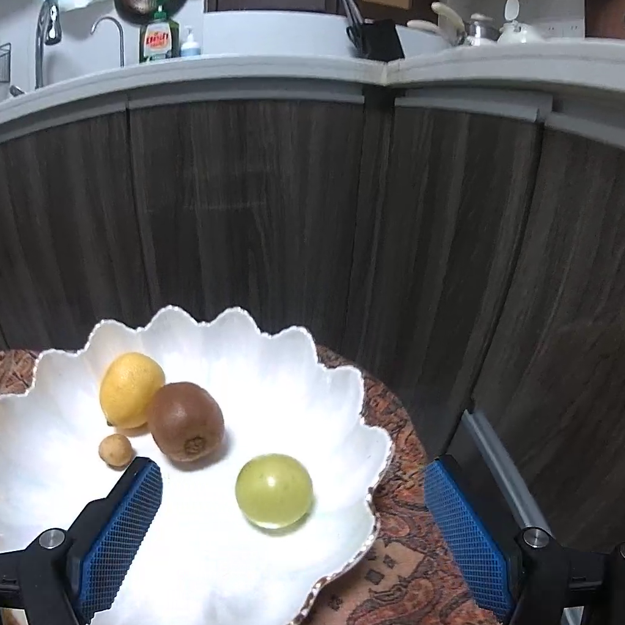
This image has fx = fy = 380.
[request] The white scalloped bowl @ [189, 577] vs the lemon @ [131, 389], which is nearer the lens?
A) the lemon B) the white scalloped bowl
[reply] B)
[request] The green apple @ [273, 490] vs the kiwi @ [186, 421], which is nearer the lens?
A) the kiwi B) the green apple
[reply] B)
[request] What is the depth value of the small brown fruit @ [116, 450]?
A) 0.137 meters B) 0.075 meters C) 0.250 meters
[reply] C)
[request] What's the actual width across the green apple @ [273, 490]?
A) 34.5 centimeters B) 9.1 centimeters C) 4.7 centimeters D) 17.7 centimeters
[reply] C)
